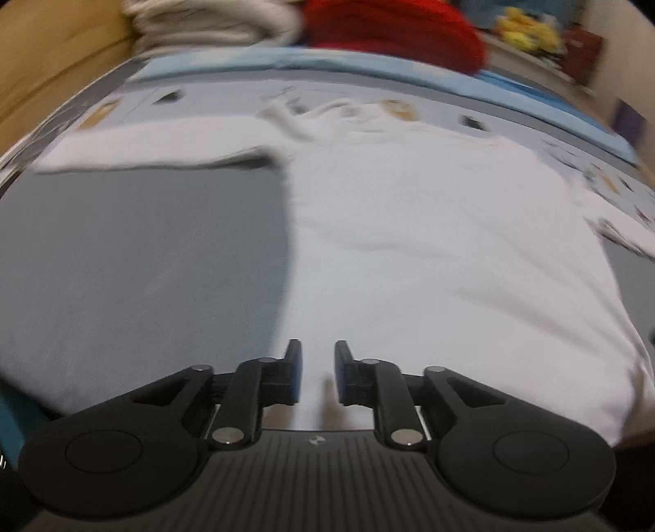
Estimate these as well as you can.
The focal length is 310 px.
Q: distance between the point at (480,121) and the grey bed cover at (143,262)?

65.2 centimeters

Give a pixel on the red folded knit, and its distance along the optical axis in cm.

(392,32), 65.9 centimeters

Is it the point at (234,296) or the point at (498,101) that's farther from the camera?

The point at (498,101)

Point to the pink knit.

I don't see a pink knit.

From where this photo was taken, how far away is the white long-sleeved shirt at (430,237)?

29.0 centimeters

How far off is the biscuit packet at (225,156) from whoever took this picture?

I can't find the biscuit packet in this picture.

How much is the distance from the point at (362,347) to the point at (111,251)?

25.7 centimeters

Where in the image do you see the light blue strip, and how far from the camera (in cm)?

(368,66), 61.2 centimeters

